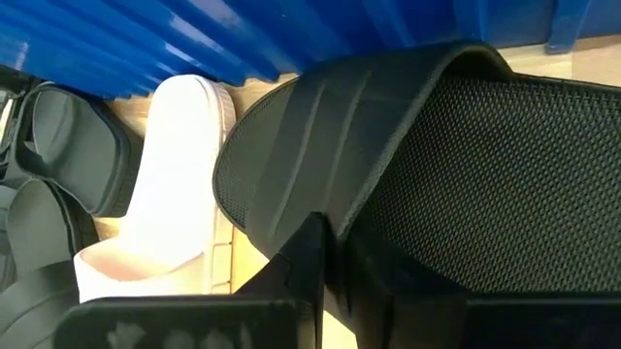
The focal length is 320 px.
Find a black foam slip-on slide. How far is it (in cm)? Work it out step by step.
Location: (82, 156)
Edge pixels: (64, 188), (94, 97)
Apparent size = sqrt((94 - 64)^2 + (188 - 97)^2) = 96 px
True size: about 9.8 cm
Depth = focal length * true size / apparent size = 320 * 9.8 / 96 = 32.7 cm
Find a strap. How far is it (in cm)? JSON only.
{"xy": [356, 100], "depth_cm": 11.5}
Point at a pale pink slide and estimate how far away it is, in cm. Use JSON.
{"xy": [151, 262], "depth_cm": 20.0}
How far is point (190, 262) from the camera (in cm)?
18.6
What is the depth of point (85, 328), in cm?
3.5
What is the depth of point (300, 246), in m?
0.079
